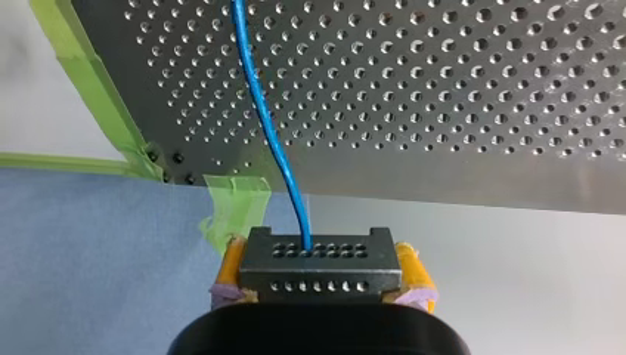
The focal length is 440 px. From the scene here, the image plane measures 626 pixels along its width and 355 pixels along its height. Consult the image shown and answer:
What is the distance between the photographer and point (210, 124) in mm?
394

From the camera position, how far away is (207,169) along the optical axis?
1.442 ft

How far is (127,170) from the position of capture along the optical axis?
0.470m

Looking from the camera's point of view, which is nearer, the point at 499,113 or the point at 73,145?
the point at 499,113

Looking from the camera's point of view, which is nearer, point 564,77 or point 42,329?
point 564,77

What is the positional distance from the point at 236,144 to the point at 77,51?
148mm

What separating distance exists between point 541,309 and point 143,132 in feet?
2.057

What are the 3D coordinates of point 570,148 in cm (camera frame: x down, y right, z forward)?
(-3.0, 18.9, 33.0)

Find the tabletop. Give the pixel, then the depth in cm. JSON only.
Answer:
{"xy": [459, 89], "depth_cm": 31.3}

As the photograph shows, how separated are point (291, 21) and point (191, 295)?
45.8 centimetres

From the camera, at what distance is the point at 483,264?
67.1 centimetres

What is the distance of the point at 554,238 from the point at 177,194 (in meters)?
0.521

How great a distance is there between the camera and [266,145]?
1.307 feet

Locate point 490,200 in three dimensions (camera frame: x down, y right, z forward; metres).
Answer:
(0.009, 0.153, 0.386)

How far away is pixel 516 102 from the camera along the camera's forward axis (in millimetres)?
311

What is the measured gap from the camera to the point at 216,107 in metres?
0.377

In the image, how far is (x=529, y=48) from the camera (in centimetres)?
28.2

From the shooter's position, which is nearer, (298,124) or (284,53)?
(284,53)
